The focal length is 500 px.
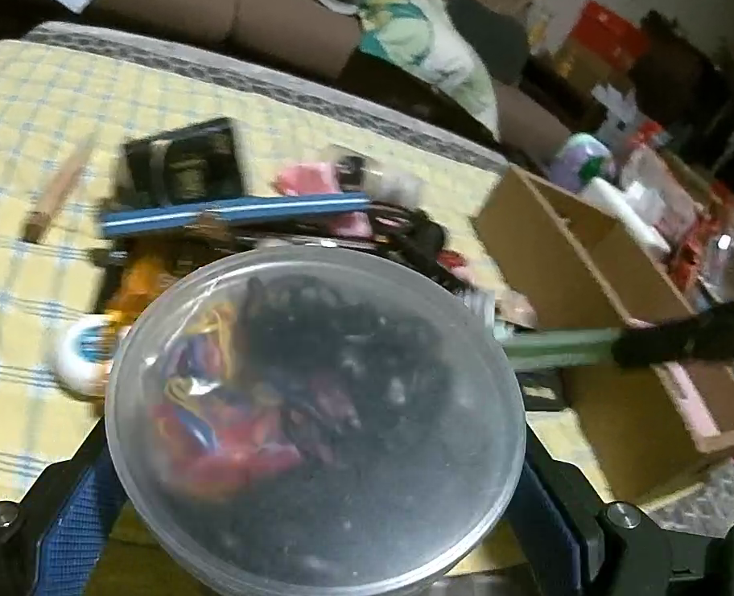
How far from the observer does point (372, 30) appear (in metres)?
1.069

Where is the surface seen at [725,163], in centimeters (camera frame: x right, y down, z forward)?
(236.9, -82.9, 254.2)

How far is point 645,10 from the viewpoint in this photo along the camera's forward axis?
2.171 m

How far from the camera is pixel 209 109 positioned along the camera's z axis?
0.462m

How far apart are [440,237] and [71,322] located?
0.312 meters

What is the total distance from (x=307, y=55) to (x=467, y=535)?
3.775ft

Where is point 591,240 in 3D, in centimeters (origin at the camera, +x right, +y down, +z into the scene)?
(31.5, -7.7, 64.1)

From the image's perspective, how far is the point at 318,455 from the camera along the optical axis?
8.3cm

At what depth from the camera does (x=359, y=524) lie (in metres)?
0.077

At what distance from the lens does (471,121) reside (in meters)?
1.273

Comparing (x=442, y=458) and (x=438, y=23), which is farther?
(x=438, y=23)

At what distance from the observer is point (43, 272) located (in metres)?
0.239

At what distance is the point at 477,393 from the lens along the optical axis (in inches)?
3.84

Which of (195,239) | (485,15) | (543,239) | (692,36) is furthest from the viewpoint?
(692,36)

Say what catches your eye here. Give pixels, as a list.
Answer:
- clear round lidded tub [315,429]

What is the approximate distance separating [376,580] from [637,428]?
353 mm

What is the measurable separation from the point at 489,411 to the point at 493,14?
1.860 metres

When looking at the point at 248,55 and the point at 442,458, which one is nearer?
the point at 442,458
